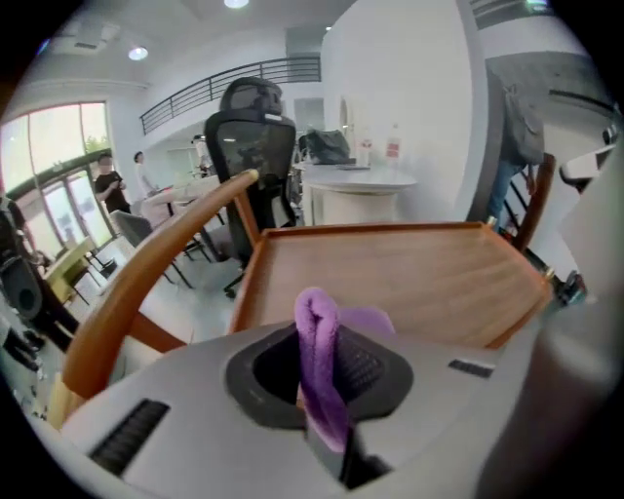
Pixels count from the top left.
(1) Do you have the cloth in sight? Return a boolean.
Solution: true
(2) how far is it point (324,381) to point (321,153)
(in meters) Leave out the unit.
Solution: 0.974
